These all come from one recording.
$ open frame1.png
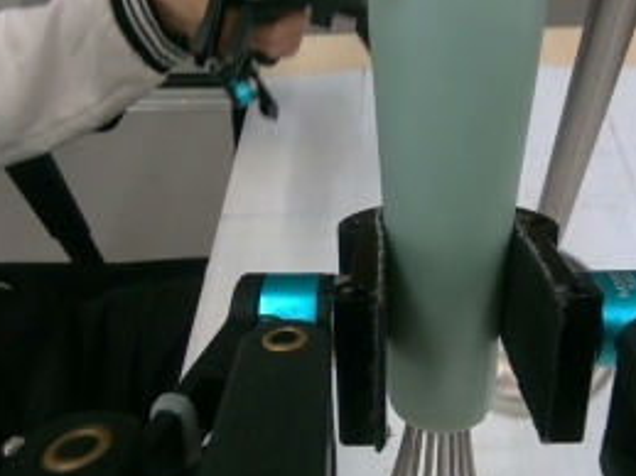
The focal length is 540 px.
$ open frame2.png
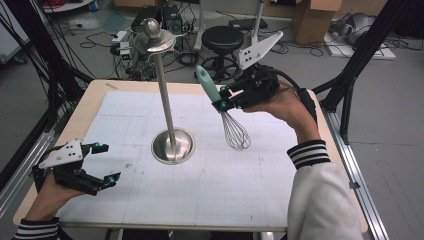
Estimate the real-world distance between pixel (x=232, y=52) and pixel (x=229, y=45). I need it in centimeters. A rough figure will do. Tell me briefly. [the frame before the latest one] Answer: Close to 1 cm.
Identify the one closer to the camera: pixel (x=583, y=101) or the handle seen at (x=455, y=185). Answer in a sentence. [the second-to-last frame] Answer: It's the handle seen at (x=455, y=185).
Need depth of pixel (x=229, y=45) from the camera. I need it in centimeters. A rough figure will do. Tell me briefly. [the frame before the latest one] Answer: Maybe 38 cm.
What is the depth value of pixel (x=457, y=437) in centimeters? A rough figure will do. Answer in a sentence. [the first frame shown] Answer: Pixel (x=457, y=437) sits about 12 cm away.
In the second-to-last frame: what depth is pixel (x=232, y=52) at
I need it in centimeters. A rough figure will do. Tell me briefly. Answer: Maybe 38 cm.
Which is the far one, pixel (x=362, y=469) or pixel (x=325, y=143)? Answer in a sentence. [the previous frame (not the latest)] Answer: Pixel (x=325, y=143) is the farther one.
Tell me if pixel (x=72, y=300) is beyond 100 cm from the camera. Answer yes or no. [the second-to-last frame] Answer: no
